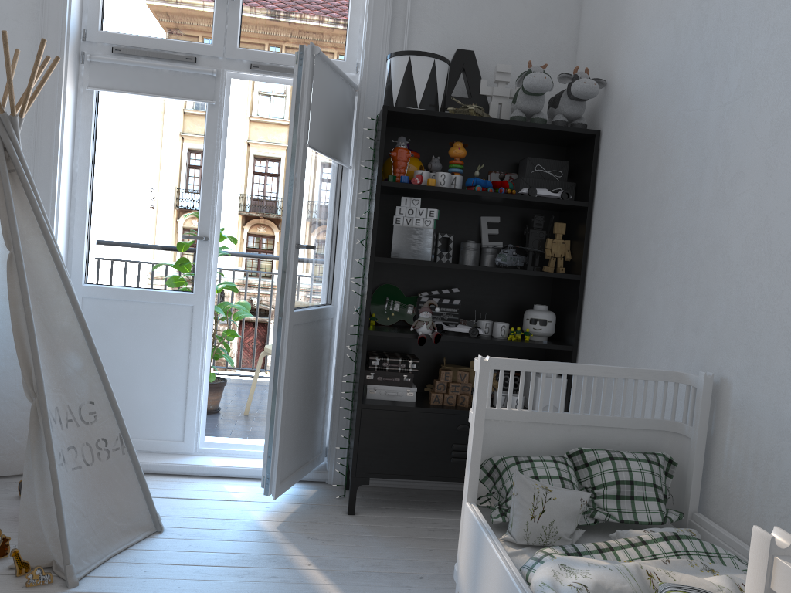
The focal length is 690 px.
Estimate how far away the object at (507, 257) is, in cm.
298.5
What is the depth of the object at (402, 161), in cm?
285.2
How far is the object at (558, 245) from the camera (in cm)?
299.6
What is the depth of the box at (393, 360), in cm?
299.8
